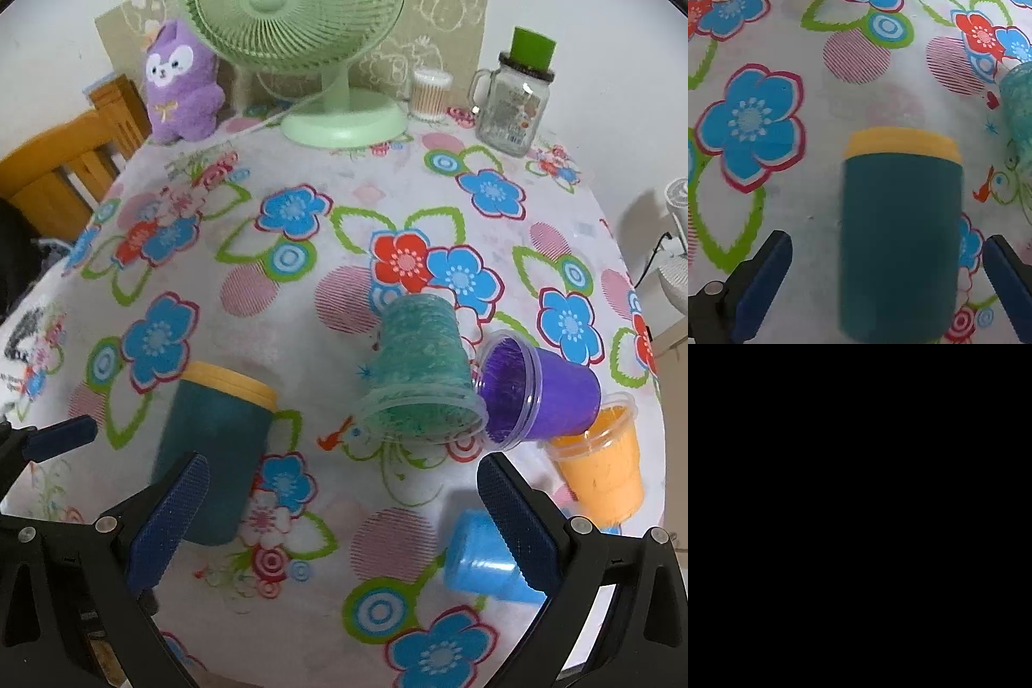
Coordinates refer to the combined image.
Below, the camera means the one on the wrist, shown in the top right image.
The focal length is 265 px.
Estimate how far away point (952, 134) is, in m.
0.196
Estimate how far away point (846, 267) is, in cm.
11.9
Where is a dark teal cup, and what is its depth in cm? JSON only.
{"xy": [900, 240], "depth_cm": 11.1}
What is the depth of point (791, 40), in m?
0.190
